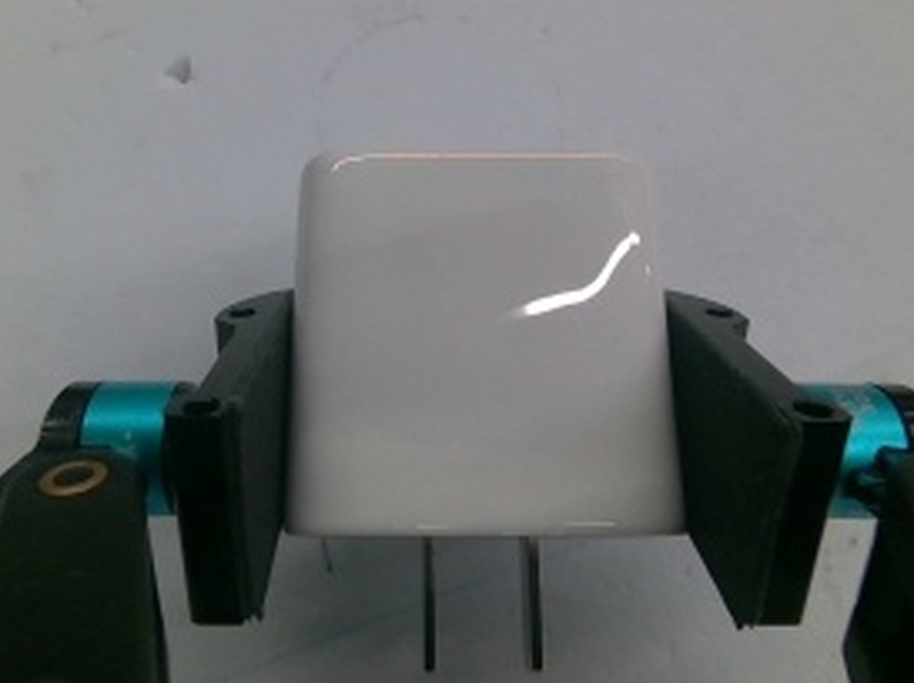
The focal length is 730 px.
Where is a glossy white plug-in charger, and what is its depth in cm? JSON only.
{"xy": [483, 416], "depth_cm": 7.6}
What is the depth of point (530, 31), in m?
0.154
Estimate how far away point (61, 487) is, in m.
0.063
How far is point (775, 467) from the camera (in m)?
0.065
